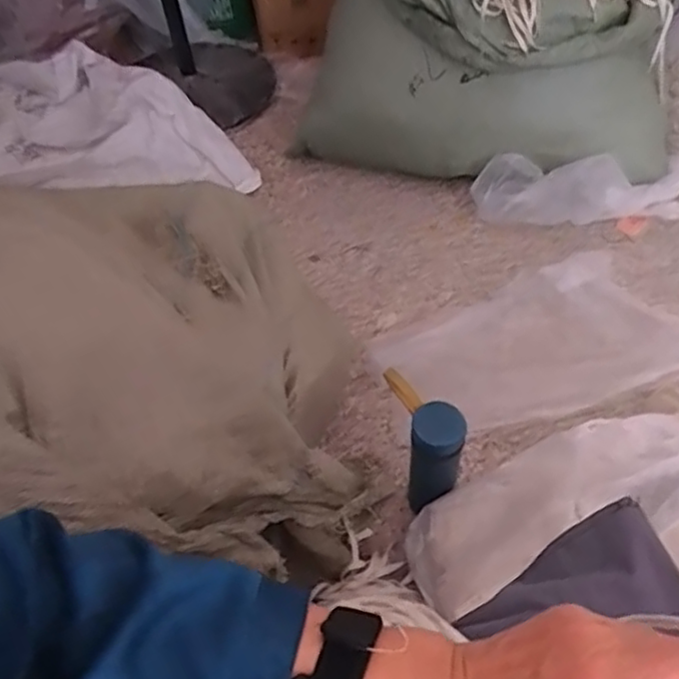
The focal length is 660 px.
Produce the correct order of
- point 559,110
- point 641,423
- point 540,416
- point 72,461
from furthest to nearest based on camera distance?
point 559,110 → point 540,416 → point 641,423 → point 72,461

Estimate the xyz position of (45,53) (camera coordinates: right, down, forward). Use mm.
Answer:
(-614, -599, 1401)

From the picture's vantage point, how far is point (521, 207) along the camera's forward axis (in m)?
1.170

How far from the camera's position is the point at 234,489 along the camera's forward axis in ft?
2.154

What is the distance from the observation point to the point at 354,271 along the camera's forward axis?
3.861 feet

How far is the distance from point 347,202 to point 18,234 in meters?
0.717

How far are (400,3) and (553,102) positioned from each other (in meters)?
0.299

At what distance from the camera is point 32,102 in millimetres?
1464

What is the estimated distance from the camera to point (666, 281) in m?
1.112

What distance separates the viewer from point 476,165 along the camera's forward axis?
120.8 cm

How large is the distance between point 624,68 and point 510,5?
0.755 feet

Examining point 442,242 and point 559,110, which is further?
point 442,242

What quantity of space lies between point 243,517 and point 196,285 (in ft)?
0.837

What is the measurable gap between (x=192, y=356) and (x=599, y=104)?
2.732ft

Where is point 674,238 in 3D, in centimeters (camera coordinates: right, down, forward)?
(61.0, -18.4, 117.5)

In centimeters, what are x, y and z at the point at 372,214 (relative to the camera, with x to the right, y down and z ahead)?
(6.3, -23.8, 124.9)

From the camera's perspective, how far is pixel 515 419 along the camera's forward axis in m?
0.983

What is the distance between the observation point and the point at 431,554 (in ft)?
2.604

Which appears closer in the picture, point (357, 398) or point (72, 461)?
point (72, 461)

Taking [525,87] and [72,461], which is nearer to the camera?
[72,461]

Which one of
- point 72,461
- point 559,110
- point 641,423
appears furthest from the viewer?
point 559,110

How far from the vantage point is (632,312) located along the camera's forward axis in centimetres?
103.4

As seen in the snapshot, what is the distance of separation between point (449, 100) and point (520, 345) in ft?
1.444
